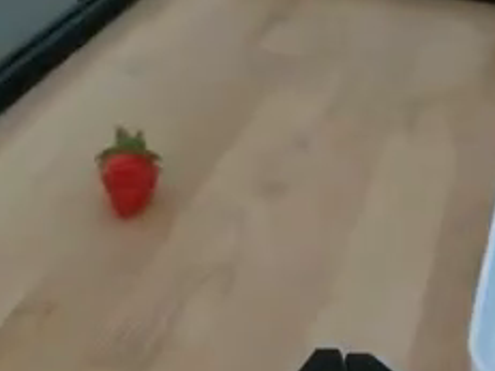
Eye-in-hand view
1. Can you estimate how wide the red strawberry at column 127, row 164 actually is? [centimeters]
2.9 centimeters
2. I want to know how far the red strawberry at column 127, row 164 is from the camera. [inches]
14.6 inches
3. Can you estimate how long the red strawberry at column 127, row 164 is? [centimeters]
4.7 centimeters
